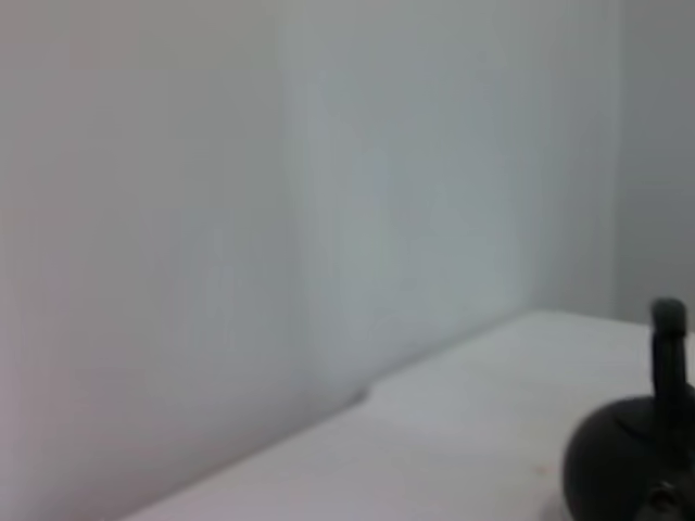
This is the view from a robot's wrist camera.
Question: What's the spatial distance between the pot near (624, 461) and the spot at pixel (298, 70) (centimetres)?
Answer: About 38.9 centimetres.

Question: I'd like the distance from the camera to the pot near (624, 461). (Unit: centimetres)
Answer: About 38.4 centimetres.

Question: Is it the spot at pixel (376, 75) or the spot at pixel (664, 121) that's farther from the camera?
Answer: The spot at pixel (664, 121).

Question: I want to know how far the spot at pixel (664, 121) is from the spot at pixel (255, 462). (Unit: centimetres)
Answer: About 82.4 centimetres.

Question: In this picture, how far from the camera is the spot at pixel (326, 333) (centimetres)?
Answer: About 64.2 centimetres.

Question: Say the depth of the spot at pixel (298, 70). (Unit: centimetres)
Answer: About 56.6 centimetres.

Question: If I'm looking through this camera, how far away is the spot at pixel (580, 350) (centimetres)?
Answer: About 80.3 centimetres.

Question: depth of the spot at pixel (488, 434)
(Unit: centimetres)
Answer: About 59.1 centimetres.

